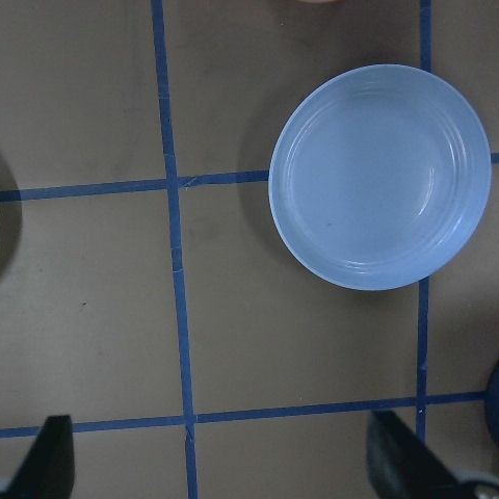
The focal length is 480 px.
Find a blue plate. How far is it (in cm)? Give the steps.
Location: (381, 172)
Opposite edges: (379, 66), (379, 289)
Span in pixels = 289 − 66 = 223 px
True span ≈ 20.2 cm
Distance = focal length × true span / span in pixels = 480 × 20.2 / 223 = 43.5 cm
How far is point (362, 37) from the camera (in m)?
0.43
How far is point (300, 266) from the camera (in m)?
0.47
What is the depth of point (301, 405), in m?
0.49
